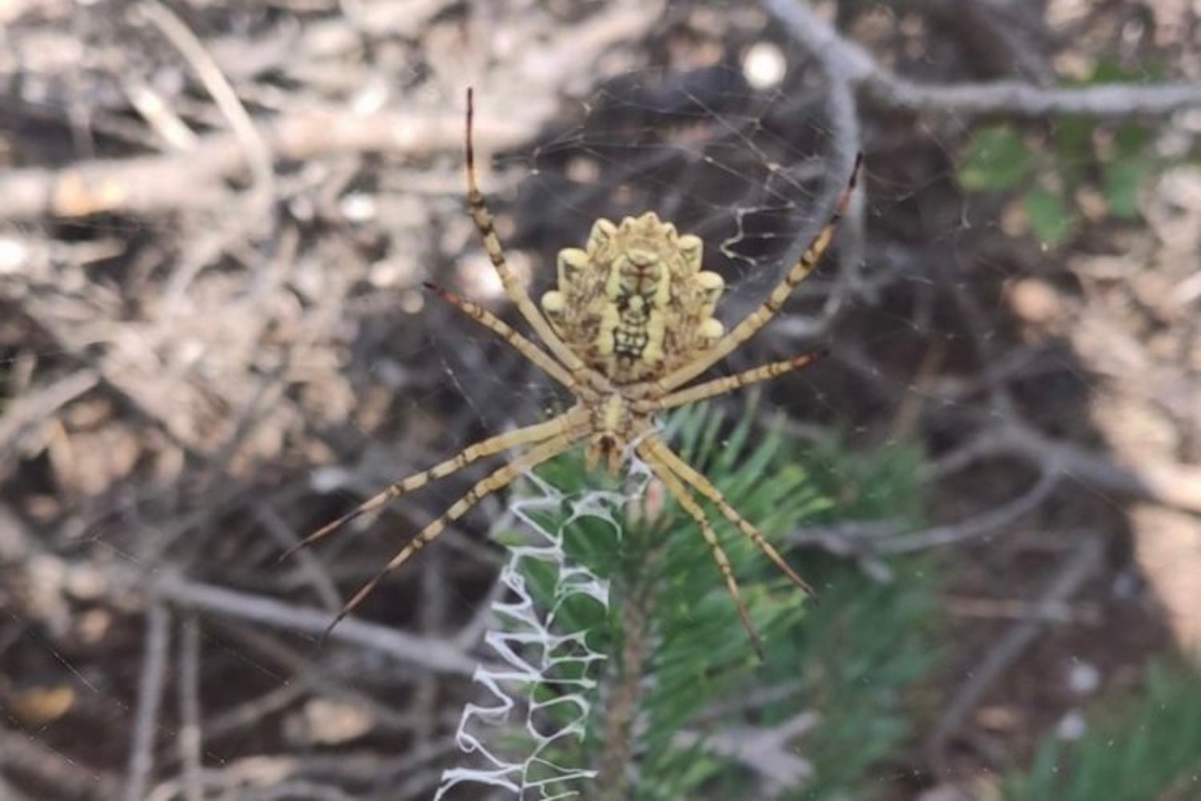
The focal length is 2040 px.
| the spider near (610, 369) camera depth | 187 mm |
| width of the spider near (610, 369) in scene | 52 mm |
